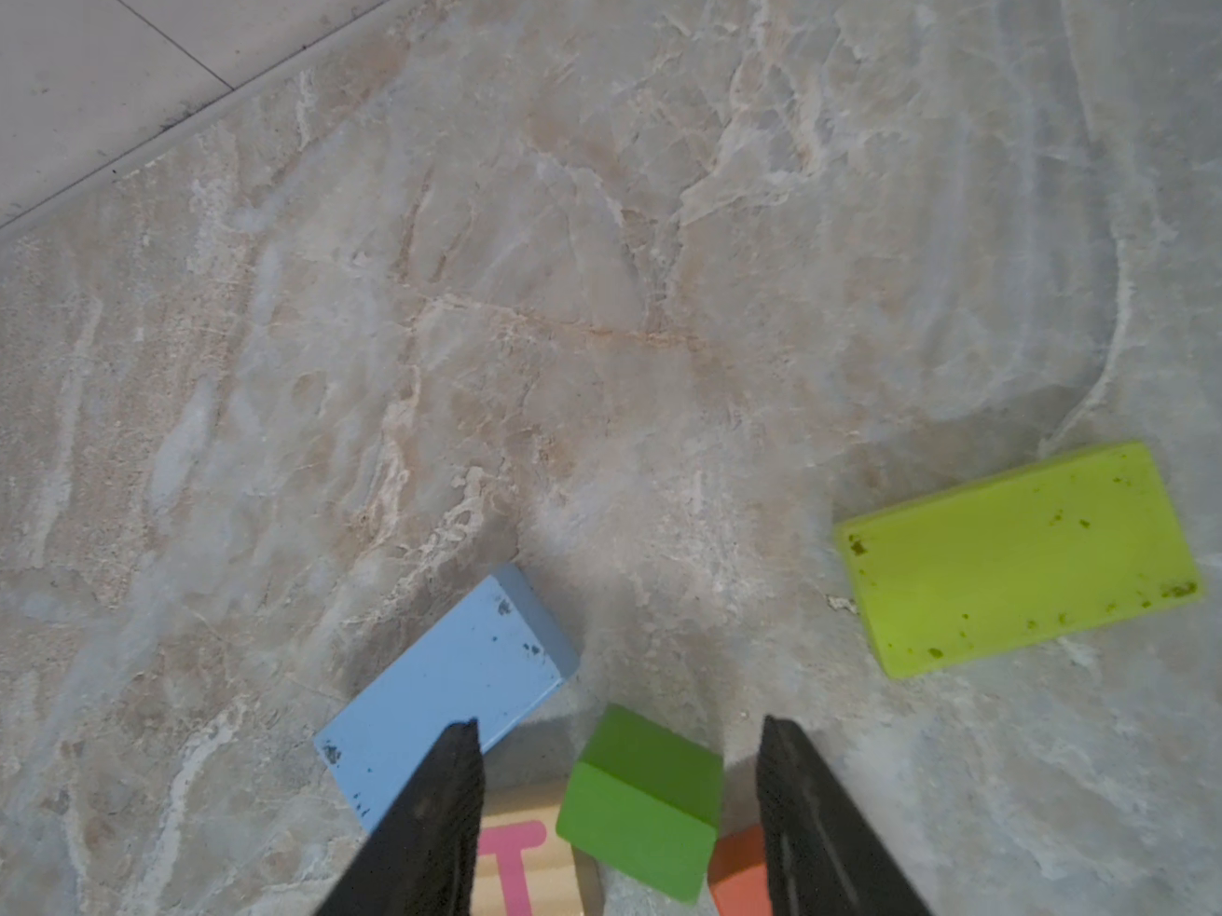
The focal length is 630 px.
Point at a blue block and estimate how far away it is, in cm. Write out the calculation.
Pixel: (447, 689)
Opposite edges: (344, 799), (547, 610)
Apparent size = sqrt((547 - 344)**2 + (799 - 610)**2) = 277 px
Actual size ~ 6.4 cm
Depth = focal length * actual size / apparent size = 630 * 6.4 / 277 = 14.6 cm
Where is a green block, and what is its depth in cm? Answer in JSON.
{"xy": [641, 800], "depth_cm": 12.2}
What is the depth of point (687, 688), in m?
0.151
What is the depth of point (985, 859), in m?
0.136
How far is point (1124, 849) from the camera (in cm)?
13.1
